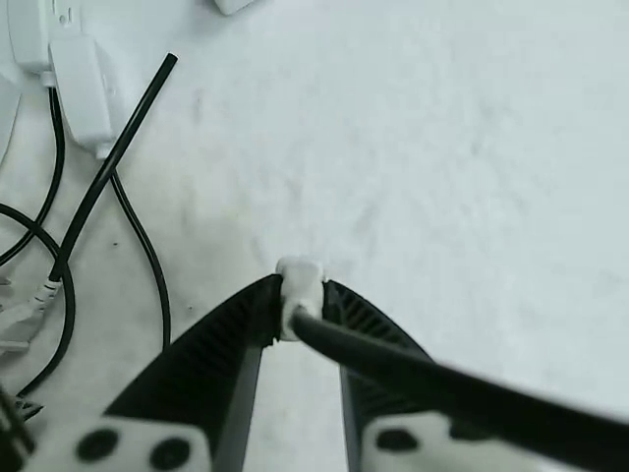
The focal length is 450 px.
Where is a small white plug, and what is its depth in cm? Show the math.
Pixel: (298, 273)
Opposite edges: (281, 299), (323, 296)
Size in the image = sqrt((323 - 281)**2 + (299 - 296)**2) = 42 px
True size ~ 1.2 cm
Distance from the camera = focal length * true size / size in the image = 450 * 1.2 / 42 = 12.9 cm
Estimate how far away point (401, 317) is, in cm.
20.4
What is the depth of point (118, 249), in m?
0.22
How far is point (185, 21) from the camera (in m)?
0.23
